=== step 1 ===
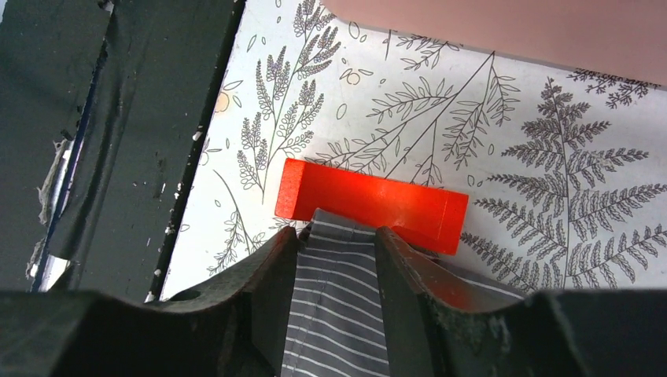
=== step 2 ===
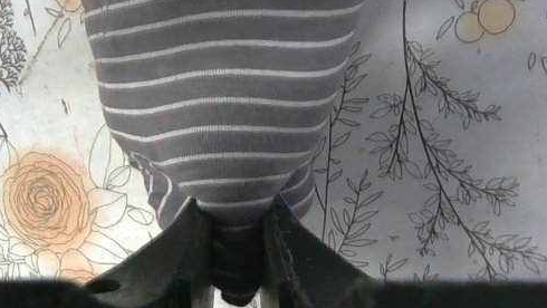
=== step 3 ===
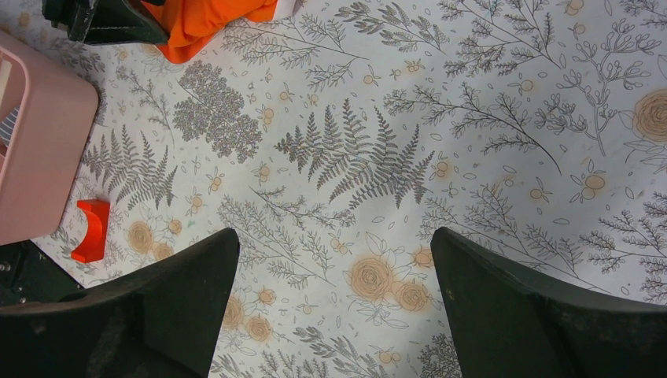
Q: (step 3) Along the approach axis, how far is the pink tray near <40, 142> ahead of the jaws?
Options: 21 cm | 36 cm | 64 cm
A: 21 cm
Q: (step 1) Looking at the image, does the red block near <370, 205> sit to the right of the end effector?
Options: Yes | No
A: Yes
